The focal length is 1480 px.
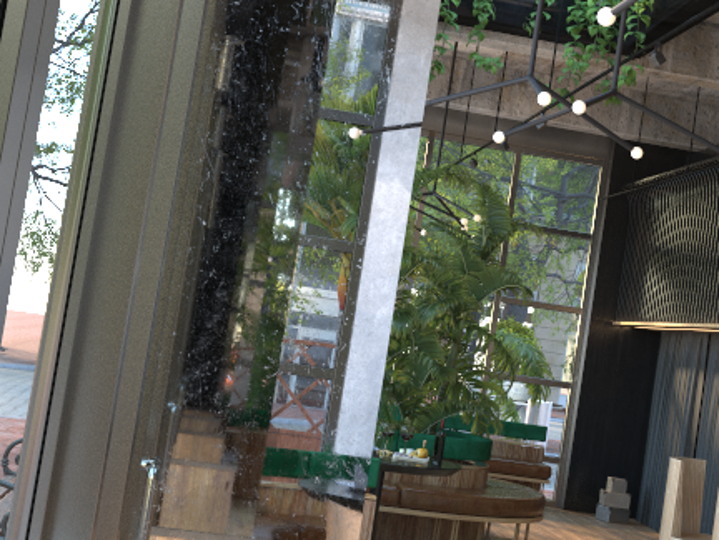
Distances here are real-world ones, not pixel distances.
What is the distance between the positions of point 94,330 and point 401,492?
9.38m

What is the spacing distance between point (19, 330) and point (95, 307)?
42 cm

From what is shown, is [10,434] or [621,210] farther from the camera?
[621,210]

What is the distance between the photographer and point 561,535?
1328 centimetres

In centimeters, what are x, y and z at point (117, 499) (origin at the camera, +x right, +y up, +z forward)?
(-37, -35, 234)

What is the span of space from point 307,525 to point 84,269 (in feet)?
3.25

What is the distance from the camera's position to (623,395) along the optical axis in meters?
15.8

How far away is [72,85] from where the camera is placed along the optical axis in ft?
4.21

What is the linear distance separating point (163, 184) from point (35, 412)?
970mm

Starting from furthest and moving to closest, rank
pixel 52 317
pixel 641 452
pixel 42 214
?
pixel 641 452
pixel 52 317
pixel 42 214

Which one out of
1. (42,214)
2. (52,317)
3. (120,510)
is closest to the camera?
(42,214)

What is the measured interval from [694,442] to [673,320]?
4.06 feet

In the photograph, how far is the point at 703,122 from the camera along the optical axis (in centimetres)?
1525

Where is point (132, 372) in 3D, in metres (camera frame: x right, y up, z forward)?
(-0.35, -0.16, 2.35)

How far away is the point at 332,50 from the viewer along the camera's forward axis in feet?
8.07

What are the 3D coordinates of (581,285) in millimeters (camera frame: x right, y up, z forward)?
(2423, -173, 15972)

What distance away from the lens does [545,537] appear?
1298cm

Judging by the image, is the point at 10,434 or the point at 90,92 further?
the point at 90,92

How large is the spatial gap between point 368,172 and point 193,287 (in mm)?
341

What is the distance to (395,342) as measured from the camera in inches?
475

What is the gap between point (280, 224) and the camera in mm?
2444

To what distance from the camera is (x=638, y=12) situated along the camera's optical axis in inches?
399

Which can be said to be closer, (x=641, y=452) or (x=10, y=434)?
(x=10, y=434)
